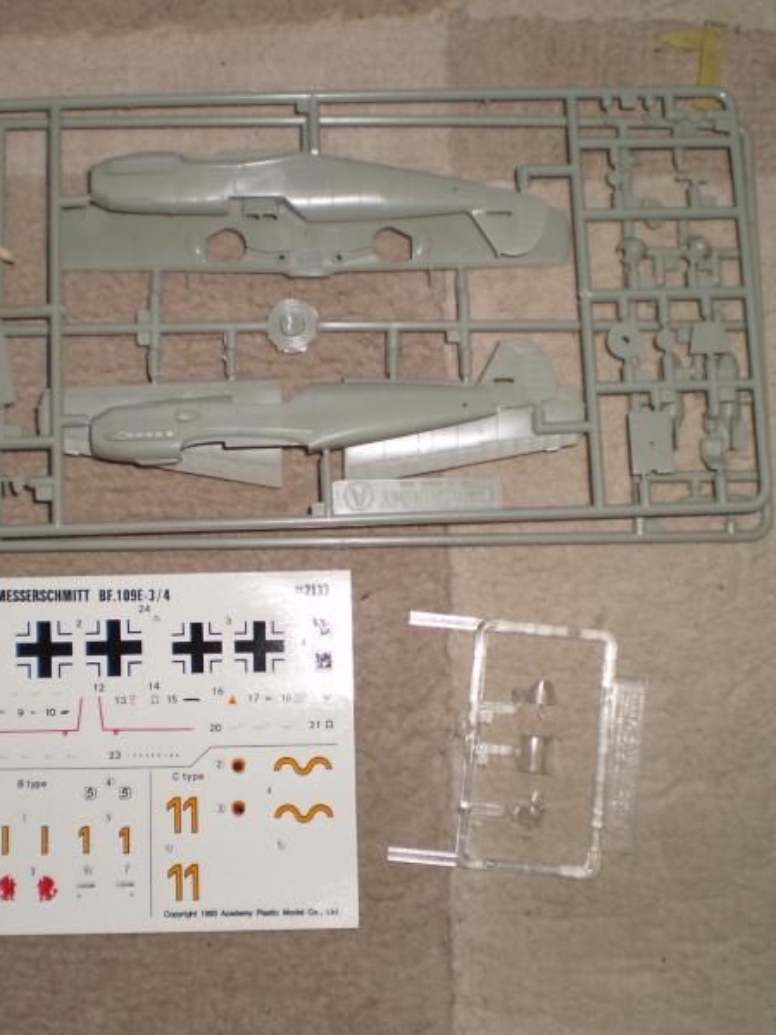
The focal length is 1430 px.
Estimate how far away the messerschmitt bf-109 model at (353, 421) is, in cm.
36.2
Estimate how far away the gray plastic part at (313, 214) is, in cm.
36.8
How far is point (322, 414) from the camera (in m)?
0.357
